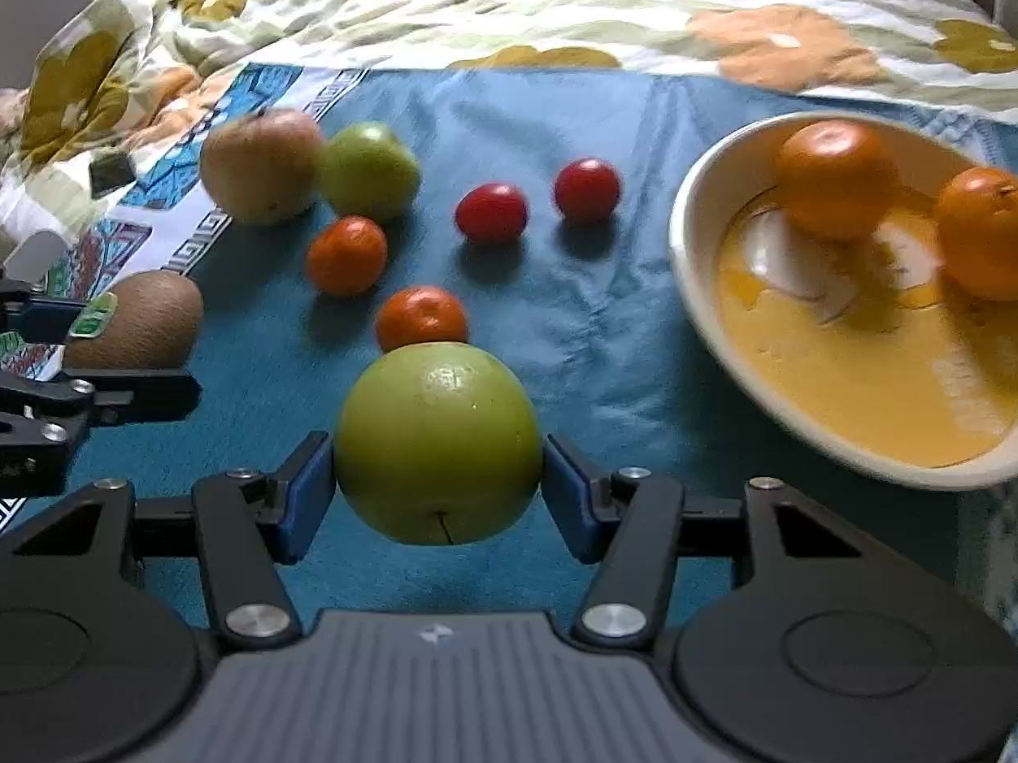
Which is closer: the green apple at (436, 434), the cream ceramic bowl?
the green apple

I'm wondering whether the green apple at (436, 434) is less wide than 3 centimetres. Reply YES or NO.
NO

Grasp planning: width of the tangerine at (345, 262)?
4.0 centimetres

